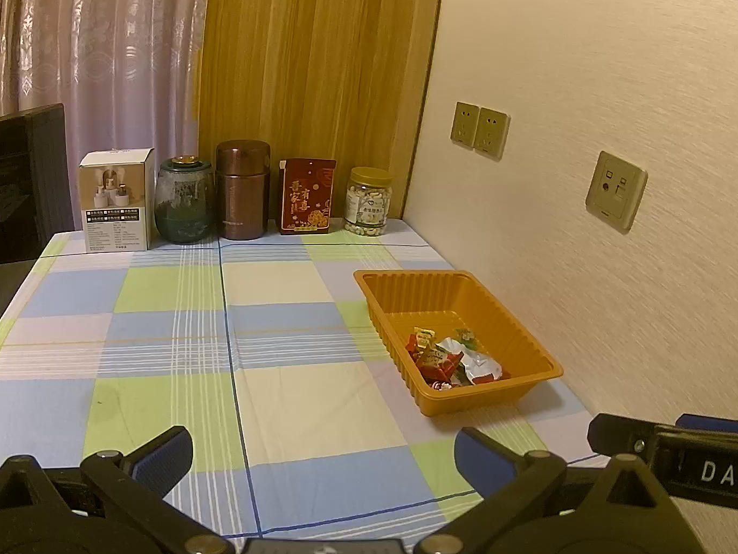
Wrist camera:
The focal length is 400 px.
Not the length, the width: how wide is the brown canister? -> 10.5 centimetres.
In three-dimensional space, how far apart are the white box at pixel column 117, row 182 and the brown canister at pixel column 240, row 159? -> 23.8 centimetres.
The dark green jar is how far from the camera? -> 70.6 centimetres.
